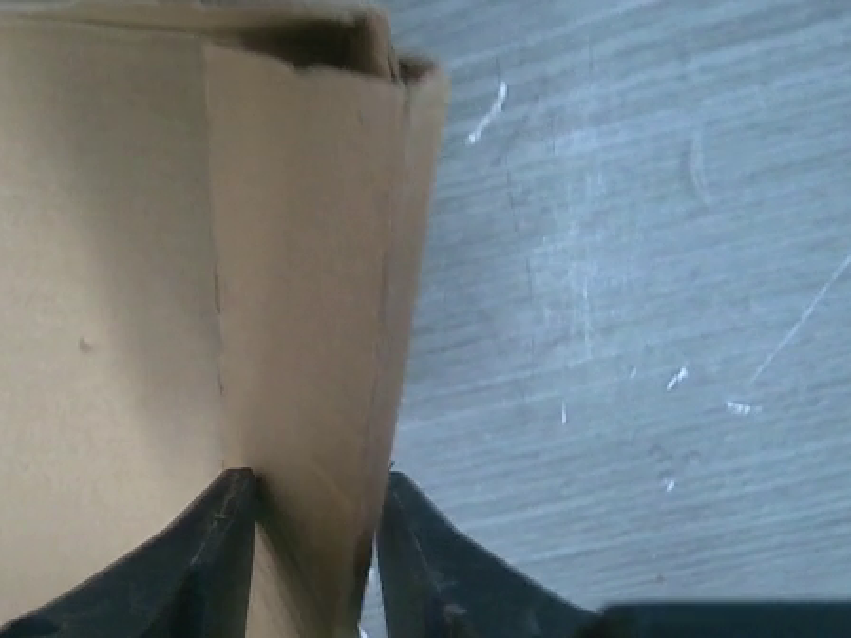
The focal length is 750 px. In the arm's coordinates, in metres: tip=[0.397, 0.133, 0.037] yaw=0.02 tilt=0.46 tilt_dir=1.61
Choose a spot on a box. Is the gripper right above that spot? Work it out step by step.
Box: pixel (71, 245)
Spot straight below the gripper: (309, 481)
Offset right in the picture ≈ -0.048 m
Offset up in the picture ≈ 0.043 m
Picture right, in the arm's axes = (cos(yaw), sin(yaw)) = (cos(0.02), sin(0.02)) = (1.000, 0.020)
Picture up, in the arm's axes = (-sin(yaw), cos(yaw)) = (-0.020, 1.000)
Move = offset right * picture right + offset up * picture up = -0.048 * (1.000, 0.020) + 0.043 * (-0.020, 1.000) = (-0.049, 0.042) m
Target = tip + move = (0.397, 0.133) + (-0.049, 0.042) = (0.348, 0.175) m
Length of the move = sqrt((-0.049)^2 + 0.042^2) = 0.065 m
Lined up (within 0.02 m)? 0.065 >= 0.02, so no
